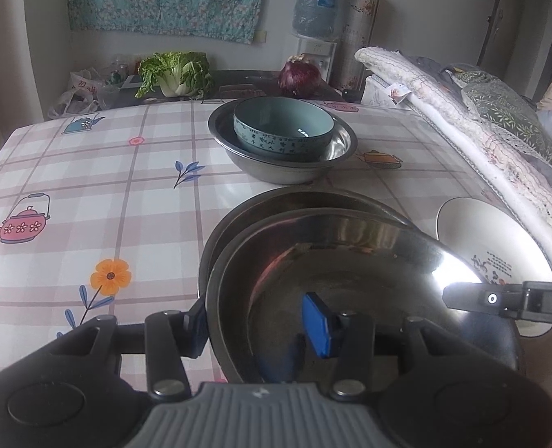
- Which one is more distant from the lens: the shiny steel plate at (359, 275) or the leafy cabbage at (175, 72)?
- the leafy cabbage
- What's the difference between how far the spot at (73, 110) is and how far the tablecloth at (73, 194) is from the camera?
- 105.8 cm
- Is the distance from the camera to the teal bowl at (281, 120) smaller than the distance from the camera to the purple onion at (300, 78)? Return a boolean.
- true
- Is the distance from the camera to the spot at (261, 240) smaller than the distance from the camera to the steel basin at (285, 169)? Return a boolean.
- true
